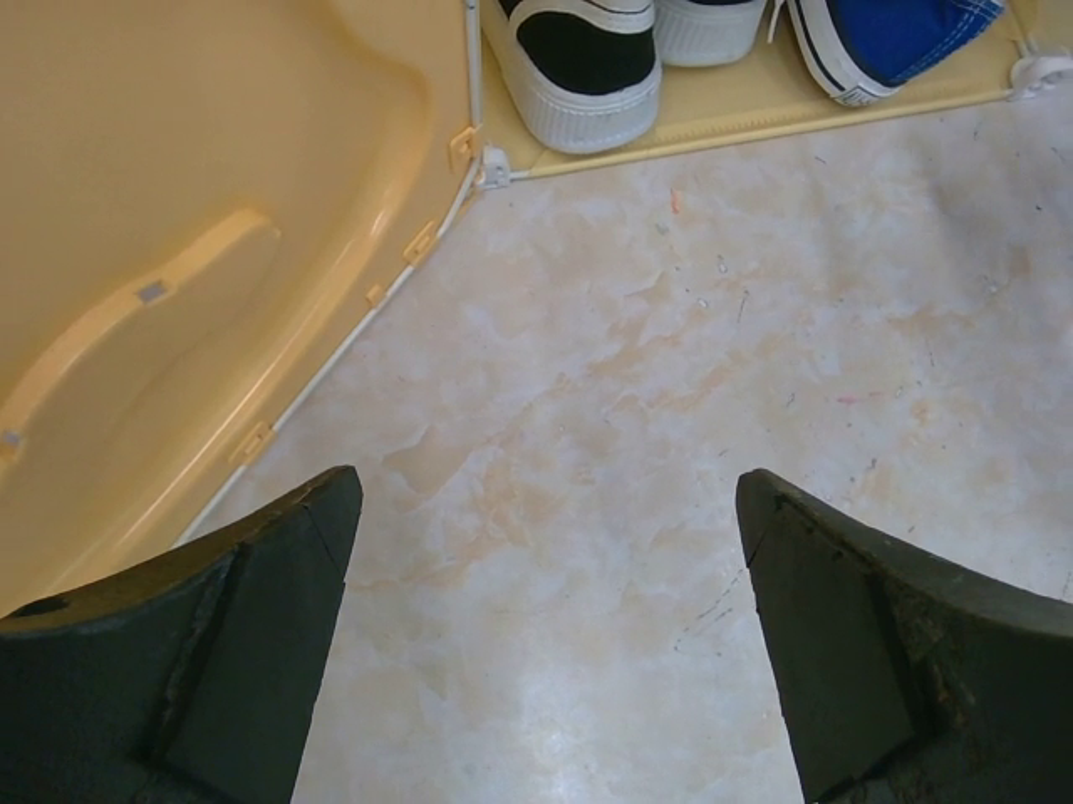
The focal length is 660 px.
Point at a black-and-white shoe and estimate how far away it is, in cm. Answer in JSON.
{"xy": [579, 66], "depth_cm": 30.6}
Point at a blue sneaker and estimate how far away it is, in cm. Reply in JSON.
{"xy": [862, 46], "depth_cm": 33.6}
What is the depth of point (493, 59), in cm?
36.0
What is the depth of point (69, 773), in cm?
6.5
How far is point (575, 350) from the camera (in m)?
0.341
